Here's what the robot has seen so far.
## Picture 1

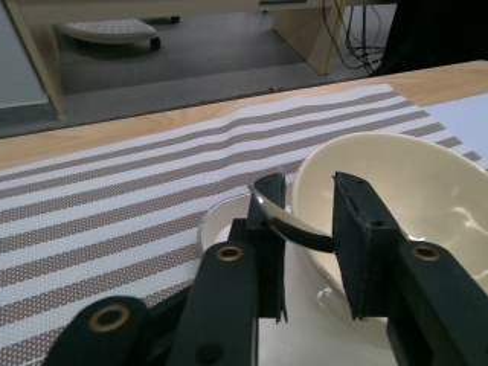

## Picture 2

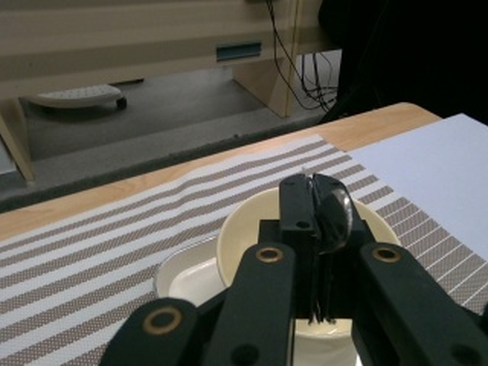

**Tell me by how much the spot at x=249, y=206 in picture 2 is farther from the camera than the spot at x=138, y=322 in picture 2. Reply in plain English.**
Just about 0.18 metres.

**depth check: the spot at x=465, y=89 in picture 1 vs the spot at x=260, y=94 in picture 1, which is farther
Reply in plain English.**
The spot at x=260, y=94 in picture 1 sits farther back.

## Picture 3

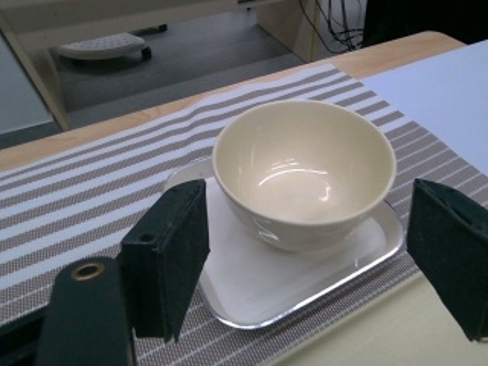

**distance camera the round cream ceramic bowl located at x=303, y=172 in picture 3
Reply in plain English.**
It's roughly 0.27 metres from the lens.

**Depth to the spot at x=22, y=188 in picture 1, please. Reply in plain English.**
It's about 0.24 metres away.

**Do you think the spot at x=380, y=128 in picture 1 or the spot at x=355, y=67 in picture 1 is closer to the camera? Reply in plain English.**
Should be the spot at x=380, y=128 in picture 1.

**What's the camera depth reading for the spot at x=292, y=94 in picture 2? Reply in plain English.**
I'd say 1.68 metres.

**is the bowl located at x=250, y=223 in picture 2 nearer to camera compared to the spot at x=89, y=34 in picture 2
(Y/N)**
Y

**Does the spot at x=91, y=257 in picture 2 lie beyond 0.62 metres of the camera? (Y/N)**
N

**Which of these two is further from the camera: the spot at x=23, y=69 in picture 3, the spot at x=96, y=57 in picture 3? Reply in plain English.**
The spot at x=96, y=57 in picture 3.

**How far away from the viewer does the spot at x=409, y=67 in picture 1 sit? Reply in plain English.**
Roughly 1.33 metres from the viewpoint.

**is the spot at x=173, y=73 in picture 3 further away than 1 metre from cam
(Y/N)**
Y

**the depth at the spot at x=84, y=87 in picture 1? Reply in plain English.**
Estimated at 1.37 metres.

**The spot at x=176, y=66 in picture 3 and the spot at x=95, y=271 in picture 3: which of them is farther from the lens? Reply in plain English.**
The more distant is the spot at x=176, y=66 in picture 3.

